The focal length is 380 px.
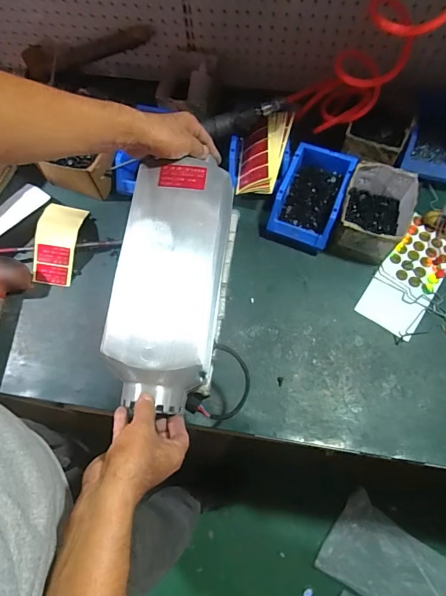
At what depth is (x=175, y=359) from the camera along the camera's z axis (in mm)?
454

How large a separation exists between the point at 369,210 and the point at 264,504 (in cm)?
97.0

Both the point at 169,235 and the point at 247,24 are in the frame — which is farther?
the point at 247,24

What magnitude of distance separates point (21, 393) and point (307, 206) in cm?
62.2

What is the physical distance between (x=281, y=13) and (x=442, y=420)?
79.0cm

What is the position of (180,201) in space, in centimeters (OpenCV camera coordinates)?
(-5.8, -13.2, 51.4)

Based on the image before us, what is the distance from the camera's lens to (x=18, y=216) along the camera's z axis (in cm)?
75.8

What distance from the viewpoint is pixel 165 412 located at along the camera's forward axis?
477mm

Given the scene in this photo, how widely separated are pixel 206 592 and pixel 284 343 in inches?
36.93

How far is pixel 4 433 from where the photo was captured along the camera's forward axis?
1.066ft

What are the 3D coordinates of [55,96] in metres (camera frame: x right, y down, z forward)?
(-0.173, -0.207, 0.389)

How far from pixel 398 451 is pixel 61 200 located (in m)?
0.795

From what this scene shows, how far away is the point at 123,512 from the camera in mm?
334

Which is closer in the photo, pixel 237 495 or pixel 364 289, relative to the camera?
pixel 364 289

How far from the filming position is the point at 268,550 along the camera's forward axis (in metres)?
1.170

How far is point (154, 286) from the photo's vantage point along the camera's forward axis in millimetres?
495

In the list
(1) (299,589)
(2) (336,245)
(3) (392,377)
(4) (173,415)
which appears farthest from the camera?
(1) (299,589)

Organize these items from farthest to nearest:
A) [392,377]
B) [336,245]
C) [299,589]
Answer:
[299,589] > [336,245] > [392,377]

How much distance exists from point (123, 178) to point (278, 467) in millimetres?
996

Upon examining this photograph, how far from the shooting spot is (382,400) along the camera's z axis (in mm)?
632

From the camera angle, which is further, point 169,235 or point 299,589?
point 299,589

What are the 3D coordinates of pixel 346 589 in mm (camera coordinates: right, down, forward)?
(357, 846, 1095)

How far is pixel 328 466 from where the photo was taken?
3.948 feet
